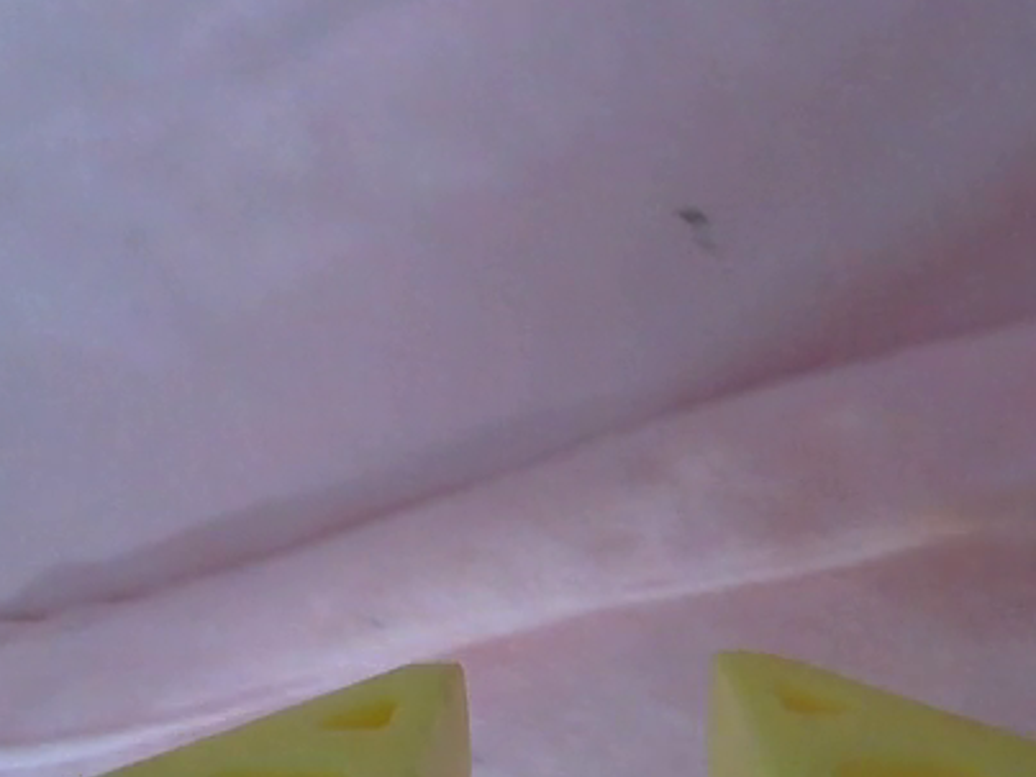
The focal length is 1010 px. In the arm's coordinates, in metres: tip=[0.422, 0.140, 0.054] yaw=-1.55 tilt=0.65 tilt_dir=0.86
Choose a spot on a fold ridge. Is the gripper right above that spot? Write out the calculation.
Fold ridge: at (601, 532)
Going straight down, the gripper lands at: (727, 605)
Gap right in the picture ≈ -0.017 m
Gap up in the picture ≈ 0.007 m
Picture right, in the arm's axes = (cos(yaw), sin(yaw)) = (cos(-1.55), sin(-1.55)) = (0.021, -1.000)
Picture up, in the arm's axes = (-sin(yaw), cos(yaw)) = (1.000, 0.021)
Move = gap right * picture right + gap up * picture up = -0.017 * (0.021, -1.000) + 0.007 * (1.000, 0.021) = (0.007, 0.017) m
Goal = tip + move = (0.422, 0.140) + (0.007, 0.017) = (0.429, 0.157) m
Distance to move = sqrt(0.007^2 + 0.017^2) = 0.018 m
Lined up (within 0.02 m)? 0.018 < 0.02, so yes
